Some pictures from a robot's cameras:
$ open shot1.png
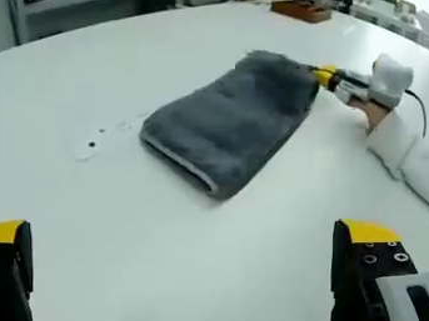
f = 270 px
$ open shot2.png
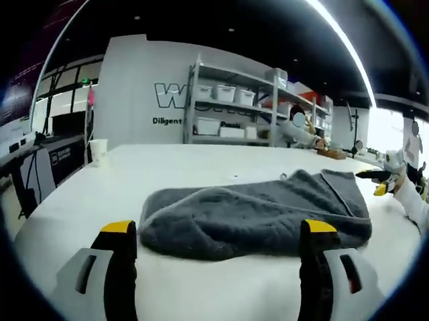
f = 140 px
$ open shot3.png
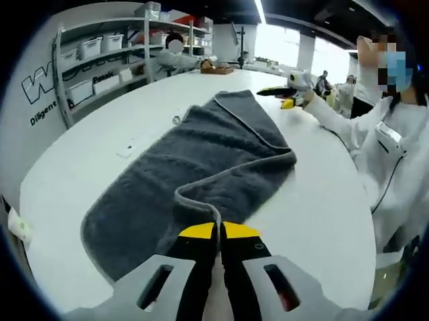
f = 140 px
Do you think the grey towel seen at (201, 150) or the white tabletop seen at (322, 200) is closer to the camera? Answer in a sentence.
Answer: It's the white tabletop.
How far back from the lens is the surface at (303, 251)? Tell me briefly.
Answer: About 13.7 cm.
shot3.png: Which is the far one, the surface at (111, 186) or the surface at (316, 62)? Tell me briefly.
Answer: The surface at (316, 62), I'd say.
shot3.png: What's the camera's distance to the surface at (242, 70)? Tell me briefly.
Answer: Close to 155.9 cm.
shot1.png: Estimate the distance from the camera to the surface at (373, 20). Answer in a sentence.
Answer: Its depth is about 254.6 cm.
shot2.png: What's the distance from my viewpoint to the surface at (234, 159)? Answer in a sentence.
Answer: It's roughly 59.6 cm from the lens.
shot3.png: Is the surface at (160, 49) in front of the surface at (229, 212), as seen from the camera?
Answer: No.
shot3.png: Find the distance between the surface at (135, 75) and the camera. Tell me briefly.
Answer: Around 205.9 cm.
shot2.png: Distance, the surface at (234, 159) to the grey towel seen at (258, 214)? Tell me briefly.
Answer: Around 40.1 cm, point to point.
